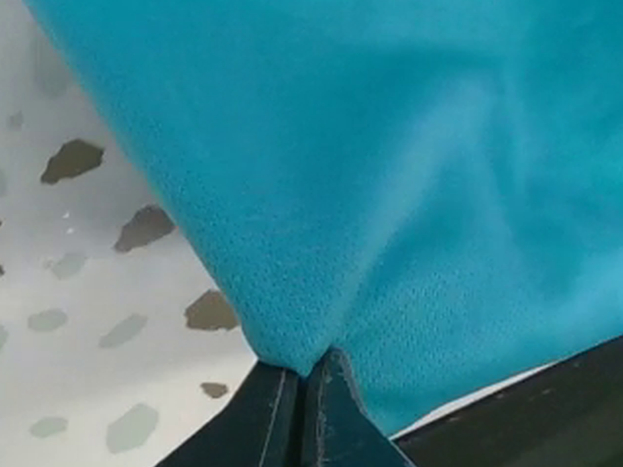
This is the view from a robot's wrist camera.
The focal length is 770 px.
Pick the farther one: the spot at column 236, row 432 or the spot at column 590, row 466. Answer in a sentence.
For the spot at column 236, row 432 versus the spot at column 590, row 466, the deeper object is the spot at column 590, row 466.
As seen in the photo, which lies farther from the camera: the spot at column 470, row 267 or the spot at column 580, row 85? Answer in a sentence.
In terms of distance to the camera, between the spot at column 470, row 267 and the spot at column 580, row 85 the larger belongs to the spot at column 580, row 85.
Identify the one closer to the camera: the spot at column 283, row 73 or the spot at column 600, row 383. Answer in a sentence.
Measured from the camera, the closer of the spot at column 283, row 73 and the spot at column 600, row 383 is the spot at column 283, row 73.
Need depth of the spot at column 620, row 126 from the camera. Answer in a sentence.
Measured from the camera, the spot at column 620, row 126 is 23.6 centimeters away.
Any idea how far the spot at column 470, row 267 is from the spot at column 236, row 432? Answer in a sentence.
Taking depth into account, the spot at column 470, row 267 and the spot at column 236, row 432 are 10.0 centimeters apart.
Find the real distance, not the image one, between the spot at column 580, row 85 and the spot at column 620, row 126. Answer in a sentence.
Going straight from the spot at column 580, row 85 to the spot at column 620, row 126 covers 1.9 centimeters.
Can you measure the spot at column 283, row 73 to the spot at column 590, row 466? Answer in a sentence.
The spot at column 590, row 466 lies at a distance from the spot at column 283, row 73 of about 26.7 centimeters.
